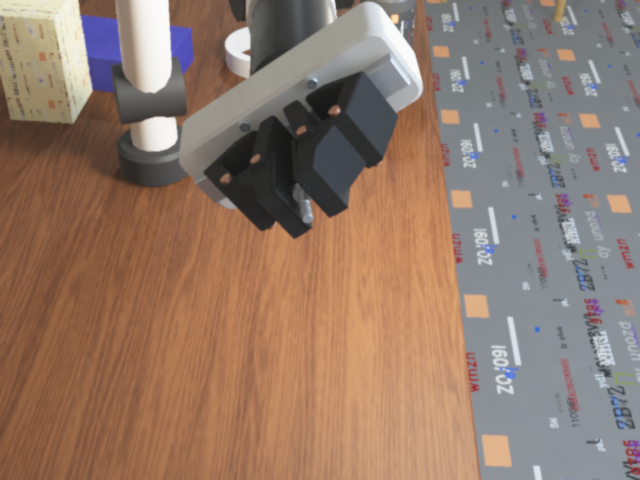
Give me the range from the camera to the point at x=159, y=125. Reply in plain English.

Approximately 912 millimeters.

For this image, determine the depth of the bolt located at x=303, y=203. Reply in plain English.

348 millimeters, roughly.

closer one? the point at x=391, y=118 / the point at x=38, y=30
Reply in plain English.

Should be the point at x=391, y=118.

Depth estimate for the point at x=271, y=309, please. Reply in plain English.

About 803 millimeters from the camera.

Assess if the point at x=517, y=229 is at a larger distance from the camera than the point at x=79, y=101. Yes or no?

Yes

